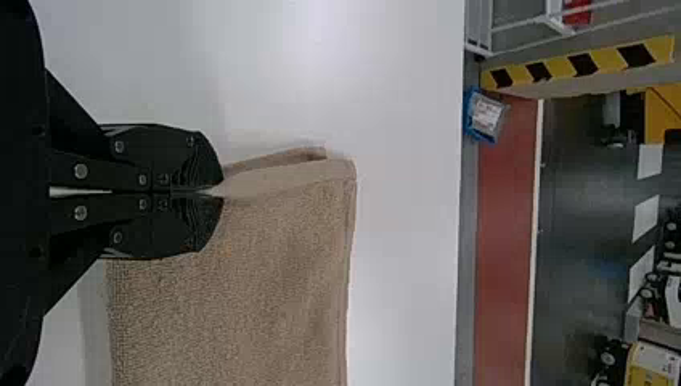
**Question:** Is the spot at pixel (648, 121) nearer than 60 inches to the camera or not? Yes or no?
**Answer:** No.

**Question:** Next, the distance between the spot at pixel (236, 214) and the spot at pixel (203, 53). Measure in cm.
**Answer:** 10.0 centimeters.

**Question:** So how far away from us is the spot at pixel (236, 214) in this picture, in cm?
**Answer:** 22.6 centimeters.

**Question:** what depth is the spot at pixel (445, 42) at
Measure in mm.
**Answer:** 363 millimeters.

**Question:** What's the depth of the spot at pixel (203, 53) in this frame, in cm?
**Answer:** 20.7 centimeters.

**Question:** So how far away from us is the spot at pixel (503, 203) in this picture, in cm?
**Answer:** 229.4 centimeters.

